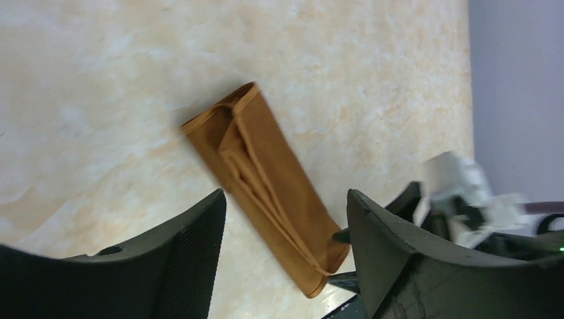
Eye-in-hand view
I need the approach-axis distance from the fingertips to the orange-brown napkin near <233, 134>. 10.8 centimeters.
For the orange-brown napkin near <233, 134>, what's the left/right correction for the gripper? Left: 4.9 centimeters.
